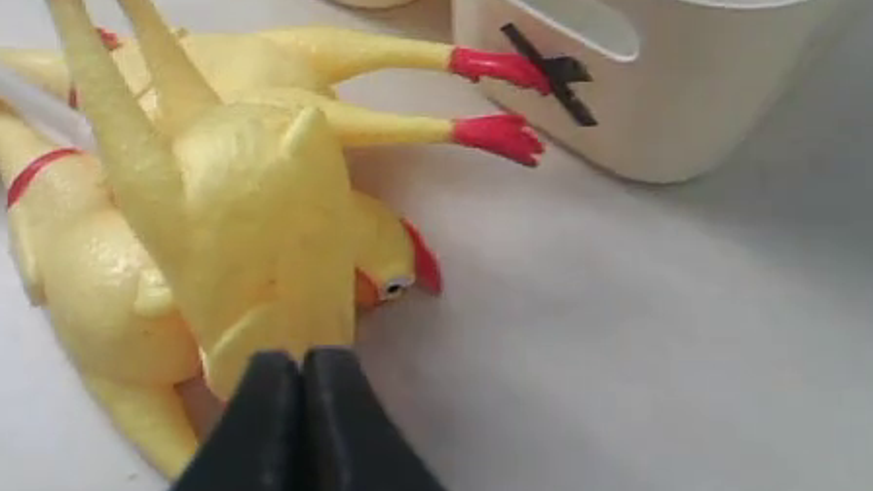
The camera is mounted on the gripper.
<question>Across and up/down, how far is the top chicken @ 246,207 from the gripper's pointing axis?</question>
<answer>Move 1.6 cm to the left and 6.0 cm down.</answer>
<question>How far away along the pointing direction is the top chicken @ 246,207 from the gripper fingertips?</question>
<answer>Around 21.0 cm forward.</answer>
